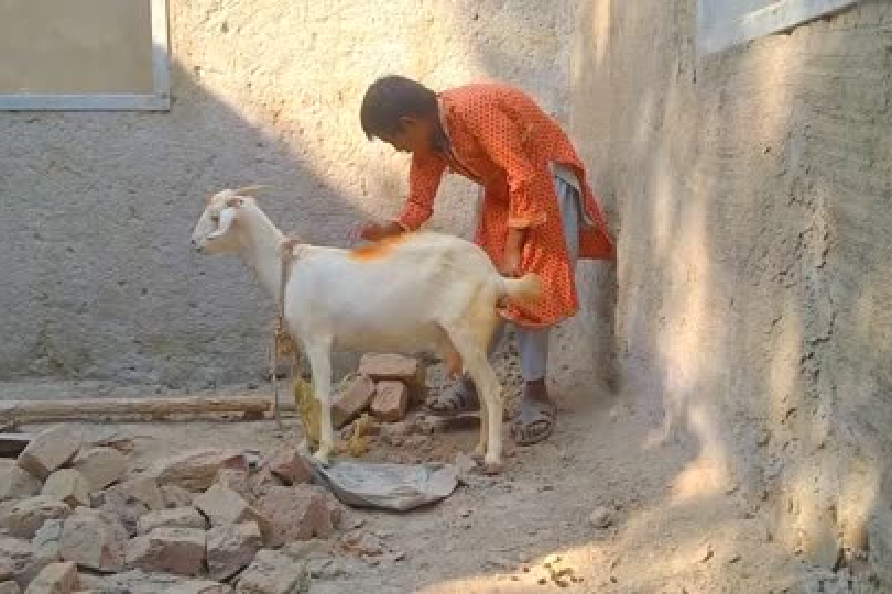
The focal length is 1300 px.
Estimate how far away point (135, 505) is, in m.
4.324
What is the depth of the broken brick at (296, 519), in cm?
416.8
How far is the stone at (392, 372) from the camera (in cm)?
563.3
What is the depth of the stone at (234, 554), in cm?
386.5
